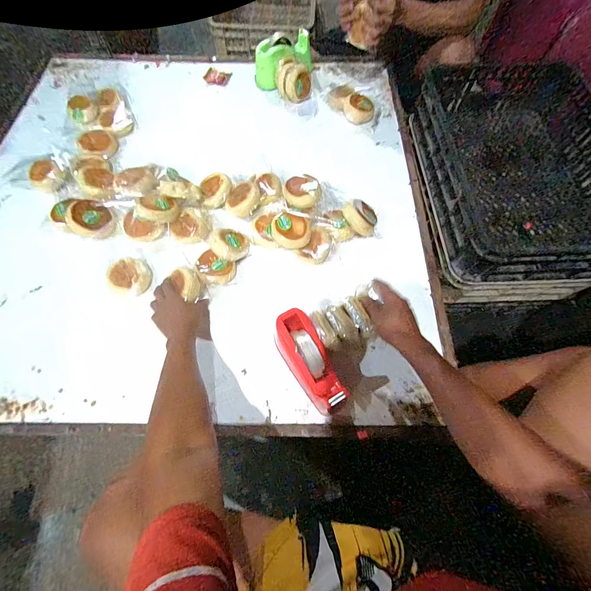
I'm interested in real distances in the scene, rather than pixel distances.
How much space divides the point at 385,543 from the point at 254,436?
25.5 cm

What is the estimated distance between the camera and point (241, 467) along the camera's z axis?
0.499 meters

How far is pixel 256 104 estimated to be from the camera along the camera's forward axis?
0.979 metres

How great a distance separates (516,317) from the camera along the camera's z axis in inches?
33.38

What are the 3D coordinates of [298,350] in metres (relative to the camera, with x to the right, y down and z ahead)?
(0.005, 0.100, 0.534)

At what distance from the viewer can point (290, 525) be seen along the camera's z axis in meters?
0.458

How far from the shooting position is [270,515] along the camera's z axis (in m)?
0.466

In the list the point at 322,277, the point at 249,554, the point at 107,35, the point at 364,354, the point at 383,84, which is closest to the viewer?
the point at 249,554

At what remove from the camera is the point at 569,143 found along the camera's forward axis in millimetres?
802

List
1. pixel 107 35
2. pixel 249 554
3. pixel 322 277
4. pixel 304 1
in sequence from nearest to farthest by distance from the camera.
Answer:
1. pixel 249 554
2. pixel 322 277
3. pixel 107 35
4. pixel 304 1

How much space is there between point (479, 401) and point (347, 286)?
13.97 inches

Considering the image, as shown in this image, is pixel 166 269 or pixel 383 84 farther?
pixel 383 84

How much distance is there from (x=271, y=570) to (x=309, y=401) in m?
0.256

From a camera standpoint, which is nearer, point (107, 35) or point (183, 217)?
point (183, 217)

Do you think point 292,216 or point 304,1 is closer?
point 292,216

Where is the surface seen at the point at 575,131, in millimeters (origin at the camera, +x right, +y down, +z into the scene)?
(745, -436, 782)

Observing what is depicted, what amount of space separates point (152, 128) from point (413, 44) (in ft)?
2.931

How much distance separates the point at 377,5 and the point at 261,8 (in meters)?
1.041

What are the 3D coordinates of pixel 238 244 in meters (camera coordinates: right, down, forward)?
(-0.130, -0.116, 0.672)

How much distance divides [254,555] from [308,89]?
1173 millimetres

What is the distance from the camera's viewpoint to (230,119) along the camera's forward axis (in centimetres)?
97.5

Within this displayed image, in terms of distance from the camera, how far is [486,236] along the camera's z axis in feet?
2.097

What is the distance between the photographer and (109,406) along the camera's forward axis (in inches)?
22.47
